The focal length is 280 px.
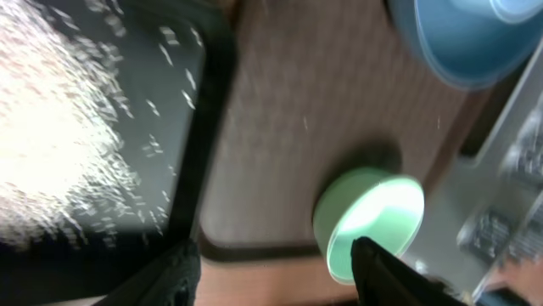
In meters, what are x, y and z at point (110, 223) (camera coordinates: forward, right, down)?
(0.198, -0.118, 0.050)

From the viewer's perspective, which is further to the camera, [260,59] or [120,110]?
[260,59]

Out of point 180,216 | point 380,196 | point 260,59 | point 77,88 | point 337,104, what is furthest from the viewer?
point 380,196

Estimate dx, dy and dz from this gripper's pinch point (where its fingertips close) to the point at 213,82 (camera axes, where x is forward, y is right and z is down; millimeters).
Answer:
(93, -40, -82)

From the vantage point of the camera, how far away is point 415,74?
26.9 centimetres

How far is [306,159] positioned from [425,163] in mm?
179

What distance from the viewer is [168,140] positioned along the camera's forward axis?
7.55 inches

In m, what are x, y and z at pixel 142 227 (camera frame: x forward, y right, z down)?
(0.210, -0.100, 0.056)

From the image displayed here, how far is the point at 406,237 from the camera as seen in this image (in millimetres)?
298

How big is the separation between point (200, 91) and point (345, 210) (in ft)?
0.506

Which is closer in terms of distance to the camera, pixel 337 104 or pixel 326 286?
pixel 337 104

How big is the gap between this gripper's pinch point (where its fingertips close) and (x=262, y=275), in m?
0.222

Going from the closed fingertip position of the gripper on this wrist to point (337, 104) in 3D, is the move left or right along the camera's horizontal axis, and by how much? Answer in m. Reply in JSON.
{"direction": "right", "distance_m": 0.057}

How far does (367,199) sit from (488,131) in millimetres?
164

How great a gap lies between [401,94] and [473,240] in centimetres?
20.0

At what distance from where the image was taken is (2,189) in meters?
0.162

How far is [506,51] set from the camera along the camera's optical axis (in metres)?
0.242

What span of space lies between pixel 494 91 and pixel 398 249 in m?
0.210

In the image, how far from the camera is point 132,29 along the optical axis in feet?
0.515

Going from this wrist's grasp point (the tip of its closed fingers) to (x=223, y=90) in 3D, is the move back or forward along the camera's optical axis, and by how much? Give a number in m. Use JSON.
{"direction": "forward", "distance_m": 0.098}

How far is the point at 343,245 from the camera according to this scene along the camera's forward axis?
12.16 inches

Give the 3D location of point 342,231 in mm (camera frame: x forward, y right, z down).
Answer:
(311, 78, 88)

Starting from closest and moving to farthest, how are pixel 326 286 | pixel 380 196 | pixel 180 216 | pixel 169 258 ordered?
pixel 169 258 → pixel 180 216 → pixel 380 196 → pixel 326 286

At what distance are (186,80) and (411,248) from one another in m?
0.367

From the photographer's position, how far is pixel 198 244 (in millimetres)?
240

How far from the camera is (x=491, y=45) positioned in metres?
0.245

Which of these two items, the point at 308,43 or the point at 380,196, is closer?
the point at 308,43
